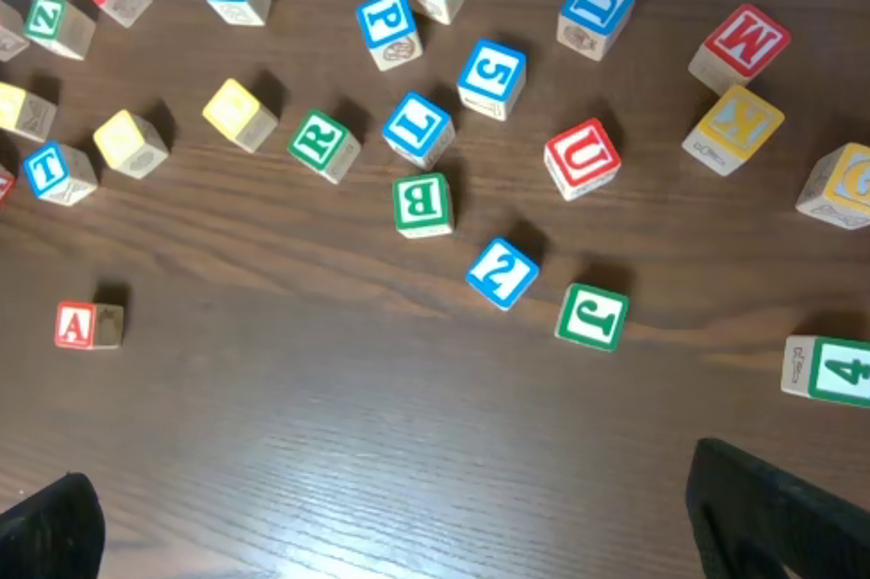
Query: Suppose the picture is drawn on a screen starting at its bottom row. Which shows up first, the block at (x=742, y=47) or the green-framed cube at (x=596, y=307)?
Result: the green-framed cube
Query: Along the image's horizontal, which way should someone push the block at (x=742, y=47) to move it toward the green-framed cube at (x=596, y=307), right or left?
Result: left
Query: Which side of the green-framed cube at (x=596, y=307) do I nudge, right or left, so it ends up closer to the middle of the image?
Result: right
Query: Reading the photo row by row from the bottom, which of the green-framed cube at (x=596, y=307) or the block at (x=742, y=47) would you reach first?
Result: the green-framed cube
